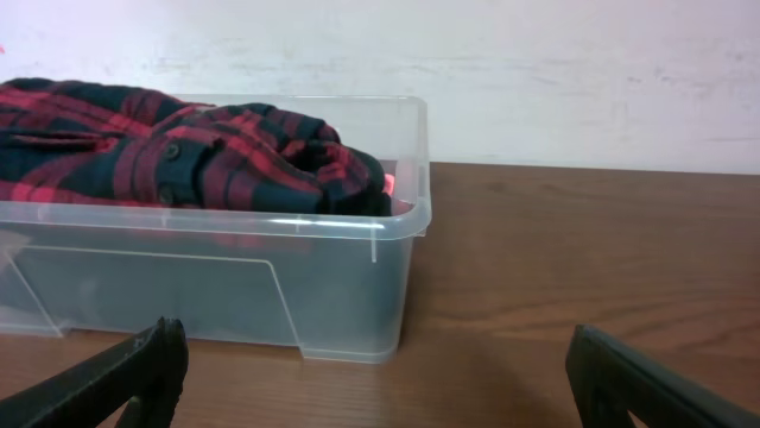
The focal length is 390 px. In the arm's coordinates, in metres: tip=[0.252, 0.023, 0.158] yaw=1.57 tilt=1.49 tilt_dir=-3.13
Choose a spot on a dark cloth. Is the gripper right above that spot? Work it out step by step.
Dark cloth: at (154, 150)
Where the gripper would land: below the picture
Offset right in the picture ≈ -0.124 m
Offset up in the picture ≈ 0.137 m
Picture right, in the arm's axes = (cos(yaw), sin(yaw)) = (cos(1.57), sin(1.57)) = (0.001, 1.000)
Picture up, in the arm's axes = (-sin(yaw), cos(yaw)) = (-1.000, 0.001)
Move = offset right * picture right + offset up * picture up = -0.124 * (0.001, 1.000) + 0.137 * (-1.000, 0.001) = (-0.137, -0.124) m
New position = tip + move = (0.252, 0.023) + (-0.137, -0.124) = (0.115, -0.101) m
Distance to move = sqrt((-0.137)^2 + (-0.124)^2) = 0.185 m
Lined up (within 0.02 m)? 0.185 >= 0.02, so no
